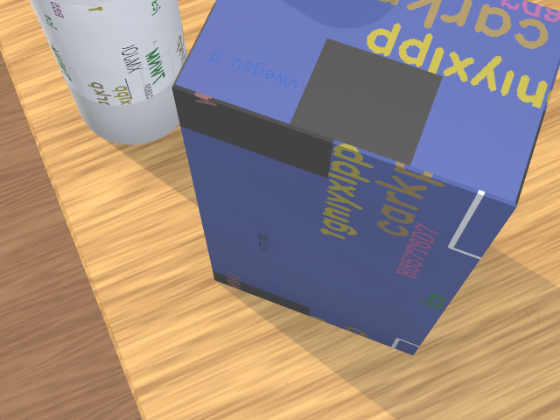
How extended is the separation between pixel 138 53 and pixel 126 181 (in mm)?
82

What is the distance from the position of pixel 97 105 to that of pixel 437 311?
184 mm

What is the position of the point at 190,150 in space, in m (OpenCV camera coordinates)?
(-0.029, -0.019, 0.264)

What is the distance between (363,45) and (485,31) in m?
0.035

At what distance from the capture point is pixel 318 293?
1.142ft

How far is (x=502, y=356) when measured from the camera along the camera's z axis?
0.379m

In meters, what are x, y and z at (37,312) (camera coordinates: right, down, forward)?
(-0.397, 0.168, 1.356)

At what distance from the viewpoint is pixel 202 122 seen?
0.242 m

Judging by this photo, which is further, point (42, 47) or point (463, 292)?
point (42, 47)

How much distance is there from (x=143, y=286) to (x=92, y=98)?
0.090 meters

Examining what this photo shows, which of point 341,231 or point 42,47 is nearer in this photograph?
point 341,231

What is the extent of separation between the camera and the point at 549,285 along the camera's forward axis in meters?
0.392

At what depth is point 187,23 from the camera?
1.468ft

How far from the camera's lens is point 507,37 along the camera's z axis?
9.25 inches

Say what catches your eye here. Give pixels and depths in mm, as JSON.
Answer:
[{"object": "box", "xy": [362, 148], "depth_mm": 221}]

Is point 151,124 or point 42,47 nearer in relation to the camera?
point 151,124

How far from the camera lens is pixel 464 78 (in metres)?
0.230

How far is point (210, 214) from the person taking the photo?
311 millimetres
